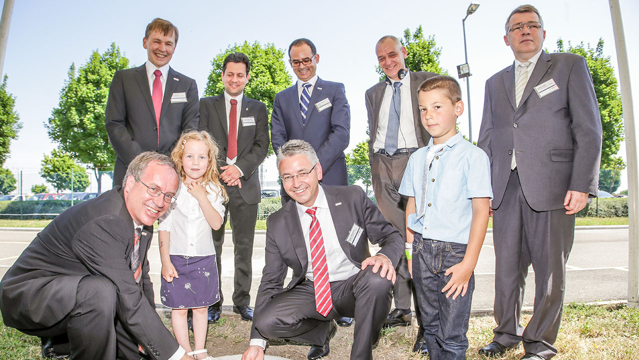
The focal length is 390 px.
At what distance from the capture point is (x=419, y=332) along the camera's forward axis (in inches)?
120

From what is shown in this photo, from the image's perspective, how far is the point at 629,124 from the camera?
3.98 meters

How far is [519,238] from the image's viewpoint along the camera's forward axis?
9.61 feet

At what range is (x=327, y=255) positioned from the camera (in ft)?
9.22

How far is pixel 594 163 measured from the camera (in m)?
2.68

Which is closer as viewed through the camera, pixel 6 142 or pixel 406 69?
pixel 406 69

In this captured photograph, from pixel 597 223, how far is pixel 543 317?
15.6m

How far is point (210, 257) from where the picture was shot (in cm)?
302

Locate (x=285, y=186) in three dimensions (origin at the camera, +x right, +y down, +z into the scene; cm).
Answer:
(-23, 4, 265)

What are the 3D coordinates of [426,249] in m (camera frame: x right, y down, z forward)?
(0.66, 0.43, 2.38)

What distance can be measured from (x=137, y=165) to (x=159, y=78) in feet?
5.66

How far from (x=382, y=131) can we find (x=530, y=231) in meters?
1.57

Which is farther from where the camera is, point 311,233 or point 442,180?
point 311,233

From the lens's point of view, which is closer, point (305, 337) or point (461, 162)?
point (461, 162)

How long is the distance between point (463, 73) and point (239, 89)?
12286 mm

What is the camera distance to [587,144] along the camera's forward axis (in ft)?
8.82

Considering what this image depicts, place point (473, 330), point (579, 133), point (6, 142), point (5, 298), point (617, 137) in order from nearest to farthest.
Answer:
point (5, 298), point (579, 133), point (473, 330), point (617, 137), point (6, 142)

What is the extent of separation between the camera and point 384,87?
3.86m

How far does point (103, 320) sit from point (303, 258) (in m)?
1.25

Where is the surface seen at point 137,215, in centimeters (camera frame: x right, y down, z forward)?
(-110, 21, 233)

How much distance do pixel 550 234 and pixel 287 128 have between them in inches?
98.5

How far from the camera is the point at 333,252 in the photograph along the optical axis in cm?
280

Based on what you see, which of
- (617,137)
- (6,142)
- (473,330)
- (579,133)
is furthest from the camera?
(6,142)
